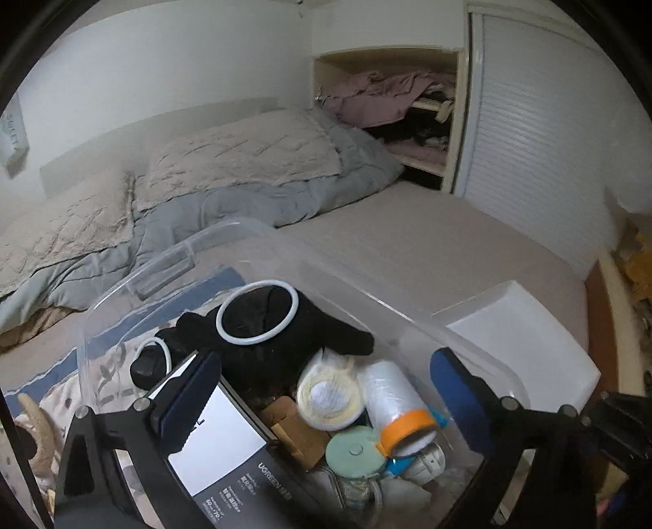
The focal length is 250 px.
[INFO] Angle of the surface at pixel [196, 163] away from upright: 50 degrees
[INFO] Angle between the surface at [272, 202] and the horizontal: 35 degrees
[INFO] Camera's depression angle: 39 degrees
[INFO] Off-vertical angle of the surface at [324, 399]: 65 degrees
